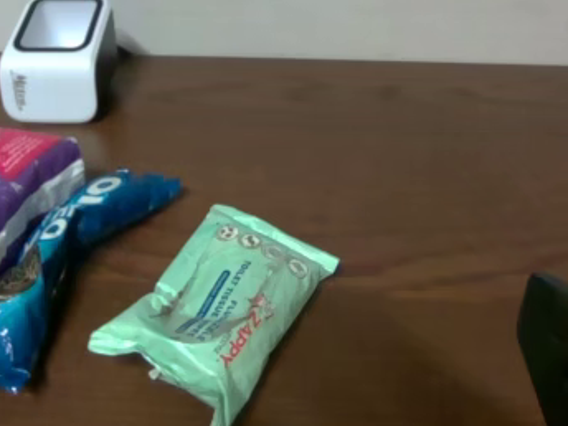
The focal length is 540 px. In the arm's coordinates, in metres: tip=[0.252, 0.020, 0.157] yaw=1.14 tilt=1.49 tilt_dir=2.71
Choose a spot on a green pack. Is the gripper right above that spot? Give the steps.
Green pack: at (217, 304)
Spot straight below the gripper: below the picture
Error right in the picture ≈ -0.013 m
Error up in the picture ≈ 0.129 m
Picture right, in the arm's axes = (cos(yaw), sin(yaw)) = (cos(1.14), sin(1.14)) = (0.418, 0.909)
Picture up, in the arm's axes = (-sin(yaw), cos(yaw)) = (-0.909, 0.418)
Move = error right × picture right + error up × picture up = -0.013 × (0.418, 0.909) + 0.129 × (-0.909, 0.418) = (-0.123, 0.042) m
New position = tip + move = (0.252, 0.020) + (-0.123, 0.042) = (0.129, 0.062) m
Distance to move = √((-0.123)² + 0.042²) = 0.130 m
Lined up (within 0.02 m)? 0.130 ≥ 0.02, so no
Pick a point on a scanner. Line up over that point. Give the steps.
Scanner: at (58, 56)
Spot straight below the gripper: below the picture
Error right in the picture ≈ -0.159 m
Error up in the picture ≈ 0.375 m
Picture right, in the arm's axes = (cos(yaw), sin(yaw)) = (cos(1.14), sin(1.14)) = (0.418, 0.909)
Picture up, in the arm's axes = (-sin(yaw), cos(yaw)) = (-0.909, 0.418)
Move = error right × picture right + error up × picture up = -0.159 × (0.418, 0.909) + 0.375 × (-0.909, 0.418) = (-0.407, 0.012) m
New position = tip + move = (0.252, 0.020) + (-0.407, 0.012) = (-0.155, 0.032) m
Distance to move = √((-0.407)² + 0.012²) = 0.407 m
Lined up already (within 0.02 m)? 0.407 ≥ 0.02, so no
